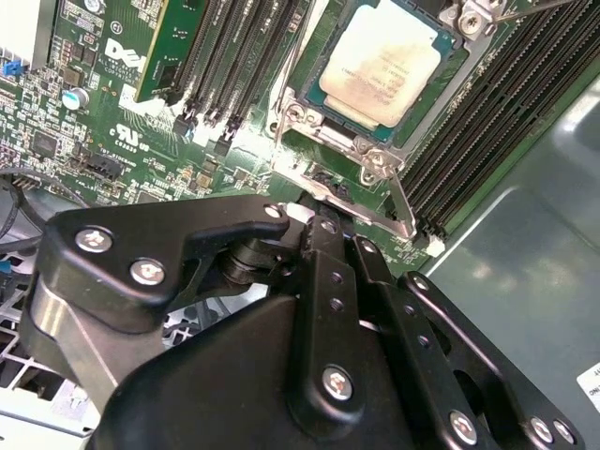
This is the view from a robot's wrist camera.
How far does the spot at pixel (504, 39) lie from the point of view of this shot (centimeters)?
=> 16.1 centimeters
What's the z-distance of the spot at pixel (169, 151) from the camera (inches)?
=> 7.6 inches
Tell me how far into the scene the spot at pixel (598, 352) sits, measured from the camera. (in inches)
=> 4.9 inches
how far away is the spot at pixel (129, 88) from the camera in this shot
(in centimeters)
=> 17.7 centimeters
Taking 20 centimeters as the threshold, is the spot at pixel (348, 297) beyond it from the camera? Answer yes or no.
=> no
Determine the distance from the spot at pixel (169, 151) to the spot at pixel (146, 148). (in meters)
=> 0.012 meters
